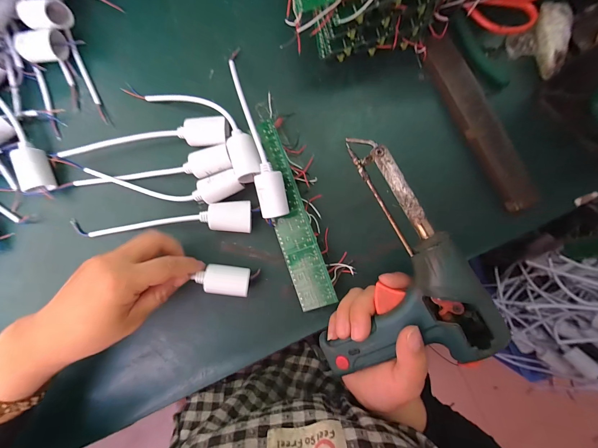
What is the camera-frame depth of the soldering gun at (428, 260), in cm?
22.3
